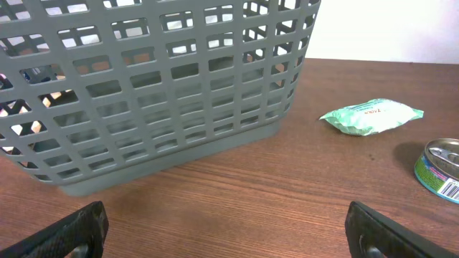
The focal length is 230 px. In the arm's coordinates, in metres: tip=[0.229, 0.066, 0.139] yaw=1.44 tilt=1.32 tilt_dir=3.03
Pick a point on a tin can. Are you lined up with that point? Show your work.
Tin can: pixel (437, 163)
Spot straight below the gripper: below the image
Gap right in the image: about 0.231 m
Gap up in the image: about 0.130 m
Image right, in the arm's axes = (cos(yaw), sin(yaw)) = (cos(1.44), sin(1.44)) = (0.130, 0.991)
Image up, in the arm's axes = (-sin(yaw), cos(yaw)) = (-0.991, 0.130)
Move = gap right * image right + gap up * image up = 0.231 * (0.130, 0.991) + 0.130 * (-0.991, 0.130) = (-0.099, 0.246) m
New position = tip + move = (0.229, 0.066) + (-0.099, 0.246) = (0.130, 0.312) m
Length of the move = sqrt((-0.099)^2 + 0.246^2) = 0.265 m
Lined up (within 0.02 m)? 0.265 >= 0.02, so no
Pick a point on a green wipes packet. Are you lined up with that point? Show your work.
Green wipes packet: pixel (363, 119)
Spot straight below the gripper: below the image
Gap right in the image: about 0.180 m
Gap up in the image: about 0.209 m
Image right, in the arm's axes = (cos(yaw), sin(yaw)) = (cos(1.44), sin(1.44)) = (0.130, 0.991)
Image up, in the arm's axes = (-sin(yaw), cos(yaw)) = (-0.991, 0.130)
Move = gap right * image right + gap up * image up = 0.180 * (0.130, 0.991) + 0.209 * (-0.991, 0.130) = (-0.184, 0.206) m
New position = tip + move = (0.229, 0.066) + (-0.184, 0.206) = (0.045, 0.272) m
Length of the move = sqrt((-0.184)^2 + 0.206^2) = 0.276 m
Lined up (within 0.02 m)? 0.276 >= 0.02, so no
